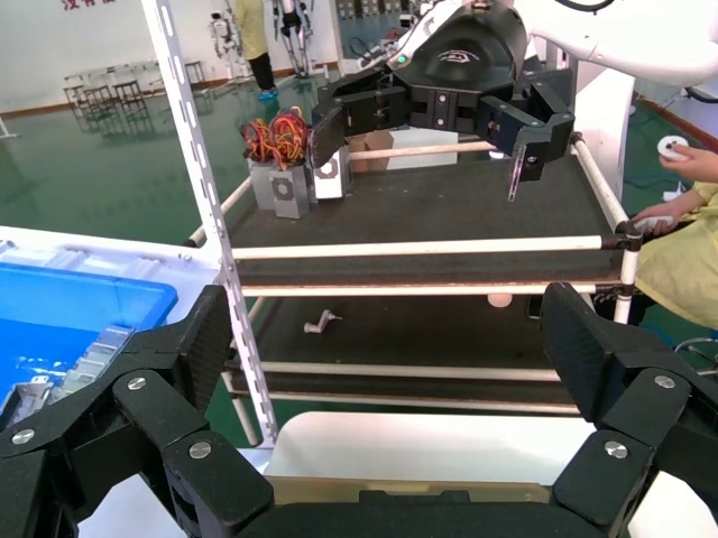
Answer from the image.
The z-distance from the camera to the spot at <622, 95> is 2.11 metres.
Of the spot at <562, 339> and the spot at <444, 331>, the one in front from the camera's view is the spot at <562, 339>.
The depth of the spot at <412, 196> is 1.46 metres.
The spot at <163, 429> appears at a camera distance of 0.09 metres.
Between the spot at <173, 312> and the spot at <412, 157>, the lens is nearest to the spot at <173, 312>.
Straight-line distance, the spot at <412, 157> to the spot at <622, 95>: 1.03 metres.
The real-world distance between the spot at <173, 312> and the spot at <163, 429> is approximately 0.47 metres.
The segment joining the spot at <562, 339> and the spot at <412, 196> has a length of 1.35 metres.
